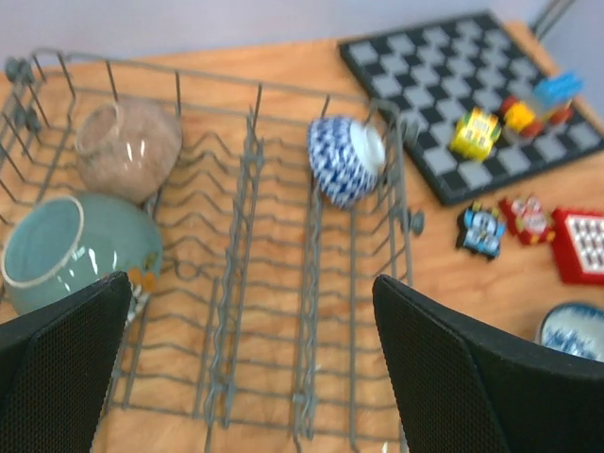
Let's figure out how wide the blue-patterned bowl seen at <345, 142> is. Approximately 3.6 inches.
Find the distance between the teal bowl seen at <84, 236> and the camera. Approximately 13.5 inches.
Guess how far the brown speckled bowl seen at <128, 139> is from the lens. Approximately 16.4 inches.
